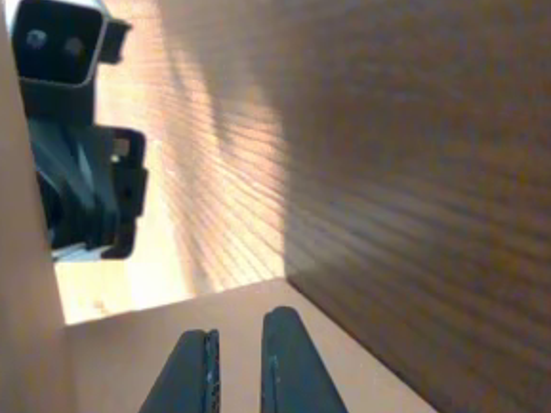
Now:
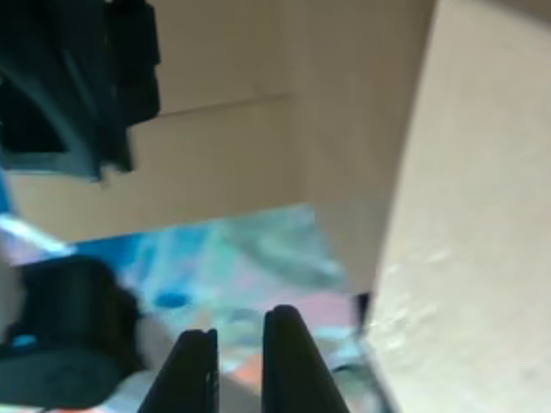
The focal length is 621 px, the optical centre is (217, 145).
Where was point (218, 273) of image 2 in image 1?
out of view
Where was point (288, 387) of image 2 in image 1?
on the gripper
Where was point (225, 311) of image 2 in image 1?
out of view
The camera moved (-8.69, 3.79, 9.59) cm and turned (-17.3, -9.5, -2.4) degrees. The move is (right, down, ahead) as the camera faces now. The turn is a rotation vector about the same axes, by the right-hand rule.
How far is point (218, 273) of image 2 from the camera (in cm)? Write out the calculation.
In image 1: out of view, so can't triangulate
Depth ≈ 113.0 cm
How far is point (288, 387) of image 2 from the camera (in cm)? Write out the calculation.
In image 1: it moves with the camera, so can't triangulate
Depth ≈ 7.0 cm
